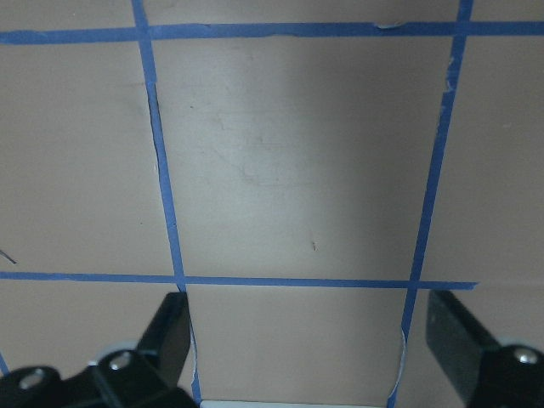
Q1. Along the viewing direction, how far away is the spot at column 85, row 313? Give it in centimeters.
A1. 44.1

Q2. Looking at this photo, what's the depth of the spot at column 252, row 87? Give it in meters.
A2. 0.319

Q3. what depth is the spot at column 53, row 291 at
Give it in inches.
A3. 16.9

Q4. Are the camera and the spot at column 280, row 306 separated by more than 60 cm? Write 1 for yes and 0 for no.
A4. 0

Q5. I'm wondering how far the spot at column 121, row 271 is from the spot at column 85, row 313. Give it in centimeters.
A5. 7.9

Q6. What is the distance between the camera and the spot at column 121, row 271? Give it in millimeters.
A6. 412

